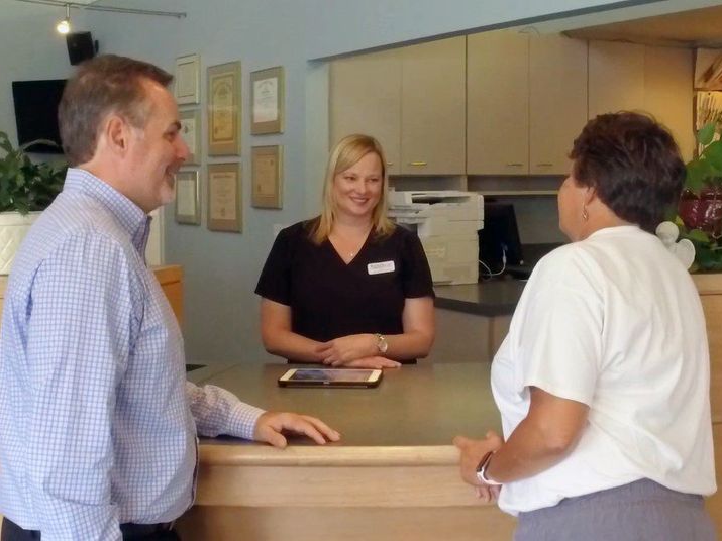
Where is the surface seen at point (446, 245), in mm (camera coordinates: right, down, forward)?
(418, -120, 4699)

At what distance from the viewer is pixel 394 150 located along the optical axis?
196 inches

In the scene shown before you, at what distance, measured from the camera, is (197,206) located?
5.60 metres

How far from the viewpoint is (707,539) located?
150 cm

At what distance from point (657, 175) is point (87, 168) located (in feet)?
2.90

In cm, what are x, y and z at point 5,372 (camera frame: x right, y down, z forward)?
(-55, 16, 149)

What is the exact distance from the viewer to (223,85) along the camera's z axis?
5265 mm

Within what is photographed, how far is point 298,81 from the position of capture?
4.65m

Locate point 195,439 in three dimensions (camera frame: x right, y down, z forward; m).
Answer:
(-0.27, 0.28, 1.60)

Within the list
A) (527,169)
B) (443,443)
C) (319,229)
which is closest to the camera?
(443,443)

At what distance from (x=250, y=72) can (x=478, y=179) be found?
4.87 ft

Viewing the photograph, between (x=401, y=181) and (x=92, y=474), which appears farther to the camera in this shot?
(x=401, y=181)

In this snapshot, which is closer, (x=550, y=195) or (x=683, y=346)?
(x=683, y=346)

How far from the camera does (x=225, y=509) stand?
1.84 m

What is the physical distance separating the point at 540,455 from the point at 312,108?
341 centimetres

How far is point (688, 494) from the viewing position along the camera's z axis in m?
1.49

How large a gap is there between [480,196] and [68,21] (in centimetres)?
269

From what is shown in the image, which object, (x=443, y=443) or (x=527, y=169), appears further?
(x=527, y=169)

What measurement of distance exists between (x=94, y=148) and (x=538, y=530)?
906mm

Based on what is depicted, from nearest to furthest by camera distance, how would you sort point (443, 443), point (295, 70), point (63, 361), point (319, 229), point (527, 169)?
point (63, 361) < point (443, 443) < point (319, 229) < point (295, 70) < point (527, 169)

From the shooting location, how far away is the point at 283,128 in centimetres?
477

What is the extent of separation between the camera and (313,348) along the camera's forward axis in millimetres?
2625

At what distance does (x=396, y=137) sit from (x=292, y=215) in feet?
2.29
